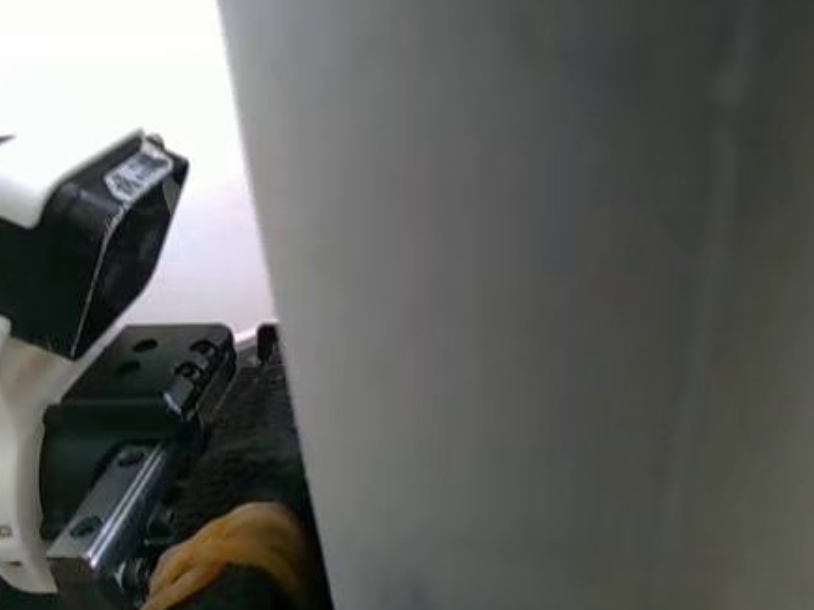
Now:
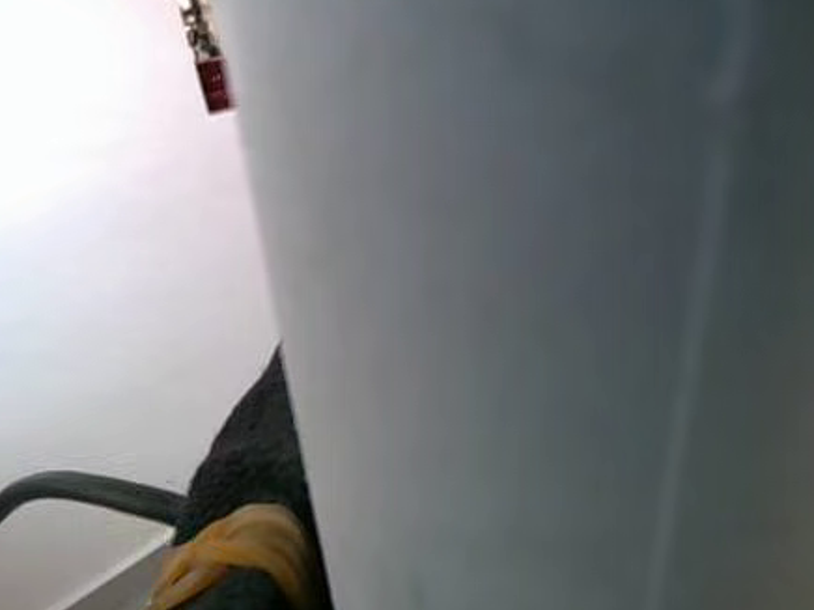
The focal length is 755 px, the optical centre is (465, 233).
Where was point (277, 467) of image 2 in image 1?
on the gripper
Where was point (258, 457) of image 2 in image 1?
on the gripper
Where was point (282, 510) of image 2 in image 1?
on the gripper
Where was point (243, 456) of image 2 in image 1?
on the gripper
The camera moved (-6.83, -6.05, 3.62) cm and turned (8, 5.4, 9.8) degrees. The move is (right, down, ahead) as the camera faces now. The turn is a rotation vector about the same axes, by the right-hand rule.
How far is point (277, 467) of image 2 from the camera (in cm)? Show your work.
Match in image 1: it moves with the camera, so can't triangulate
Estimated depth ~ 7.4 cm
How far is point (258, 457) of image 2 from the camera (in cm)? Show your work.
Match in image 1: it moves with the camera, so can't triangulate
Estimated depth ~ 7.5 cm
